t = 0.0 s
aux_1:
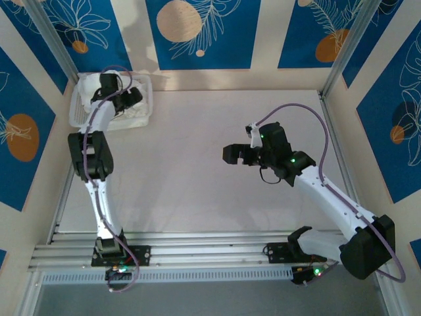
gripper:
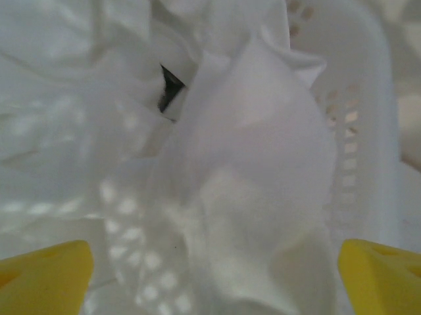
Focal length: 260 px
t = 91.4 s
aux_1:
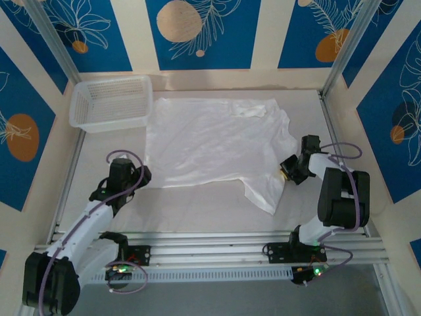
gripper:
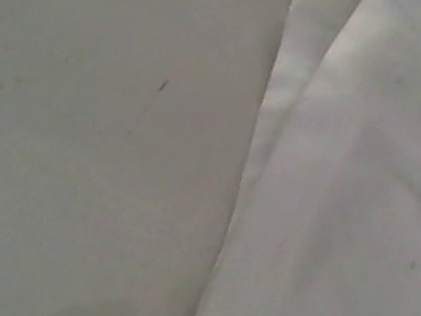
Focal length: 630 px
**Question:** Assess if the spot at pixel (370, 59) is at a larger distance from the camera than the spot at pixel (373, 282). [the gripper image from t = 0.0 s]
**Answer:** Yep.

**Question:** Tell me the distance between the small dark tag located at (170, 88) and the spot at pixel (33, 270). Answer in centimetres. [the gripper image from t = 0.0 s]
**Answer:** Roughly 15.0 centimetres.

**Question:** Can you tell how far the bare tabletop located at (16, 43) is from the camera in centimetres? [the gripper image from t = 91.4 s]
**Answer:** Maybe 18.2 centimetres.

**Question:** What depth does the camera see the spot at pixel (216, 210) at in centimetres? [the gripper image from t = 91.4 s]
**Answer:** Somewhere near 17.9 centimetres.

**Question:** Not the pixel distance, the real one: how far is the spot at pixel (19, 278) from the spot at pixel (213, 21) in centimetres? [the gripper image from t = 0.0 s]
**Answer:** Roughly 17.2 centimetres in a straight line.

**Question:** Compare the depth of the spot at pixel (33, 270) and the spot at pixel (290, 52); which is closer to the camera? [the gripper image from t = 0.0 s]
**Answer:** The closer one is the spot at pixel (33, 270).

